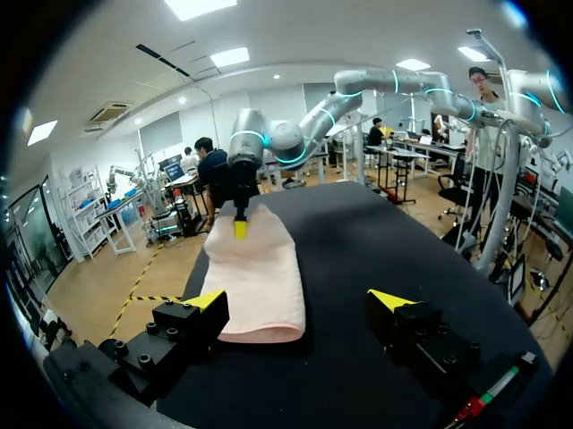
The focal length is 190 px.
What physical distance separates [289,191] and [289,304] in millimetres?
670

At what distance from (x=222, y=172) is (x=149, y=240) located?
179.1 cm

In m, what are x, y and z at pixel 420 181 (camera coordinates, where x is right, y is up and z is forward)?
(2.528, 0.798, 3.147)

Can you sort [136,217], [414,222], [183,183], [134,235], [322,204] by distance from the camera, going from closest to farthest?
[414,222]
[322,204]
[183,183]
[134,235]
[136,217]

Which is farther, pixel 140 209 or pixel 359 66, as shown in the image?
pixel 140 209

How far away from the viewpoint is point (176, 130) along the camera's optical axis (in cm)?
365.3

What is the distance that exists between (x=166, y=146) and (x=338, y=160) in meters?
4.272

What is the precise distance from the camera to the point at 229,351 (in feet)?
0.795

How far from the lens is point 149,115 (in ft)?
9.437

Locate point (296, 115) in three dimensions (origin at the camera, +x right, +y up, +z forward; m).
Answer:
(0.057, 2.438, 3.884)

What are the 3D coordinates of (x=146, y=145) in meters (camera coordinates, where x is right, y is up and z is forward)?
(-3.947, 2.043, 3.612)

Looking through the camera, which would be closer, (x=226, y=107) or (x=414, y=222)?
(x=414, y=222)

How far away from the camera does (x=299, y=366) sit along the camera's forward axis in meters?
0.216

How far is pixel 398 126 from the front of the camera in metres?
3.969

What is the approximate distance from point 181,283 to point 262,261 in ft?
4.959

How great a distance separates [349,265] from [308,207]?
34.5 centimetres

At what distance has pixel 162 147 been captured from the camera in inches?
148.60

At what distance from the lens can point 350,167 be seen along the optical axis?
340.5 centimetres

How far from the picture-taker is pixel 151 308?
3.844ft

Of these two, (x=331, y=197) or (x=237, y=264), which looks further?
(x=331, y=197)

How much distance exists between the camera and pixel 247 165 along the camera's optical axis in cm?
42.9

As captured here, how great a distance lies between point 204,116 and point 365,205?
14.769ft

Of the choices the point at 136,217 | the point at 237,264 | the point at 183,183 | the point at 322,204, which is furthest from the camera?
the point at 136,217
